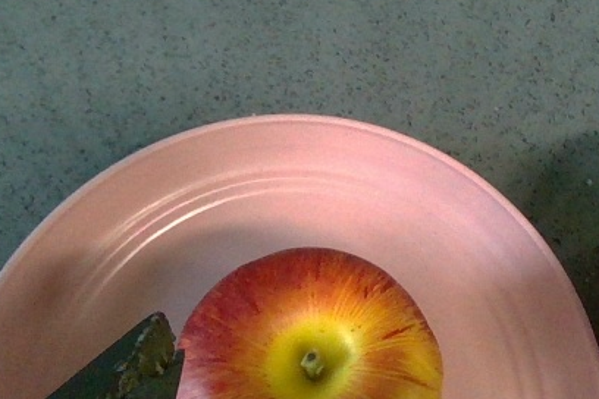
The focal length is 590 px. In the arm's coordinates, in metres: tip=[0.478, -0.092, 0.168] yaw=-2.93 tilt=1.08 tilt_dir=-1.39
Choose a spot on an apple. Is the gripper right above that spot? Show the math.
Apple: at (309, 398)
Spot straight below the gripper: (376, 385)
Gap right in the image ≈ -0.016 m
Gap up in the image ≈ -0.004 m
Image right, in the arm's axes = (cos(yaw), sin(yaw)) = (cos(-2.93), sin(-2.93)) = (-0.978, -0.210)
Image up, in the arm's axes = (-sin(yaw), cos(yaw)) = (0.210, -0.978)
Move = gap right × image right + gap up × image up = -0.016 × (-0.978, -0.210) + (-0.004) × (0.210, -0.978) = (0.015, 0.007) m
Target = tip + move = (0.478, -0.092) + (0.015, 0.007) = (0.493, -0.085) m
Length of the move = √(0.015² + 0.007²) = 0.017 m
Lined up (within 0.02 m)? 0.017 < 0.02, so yes
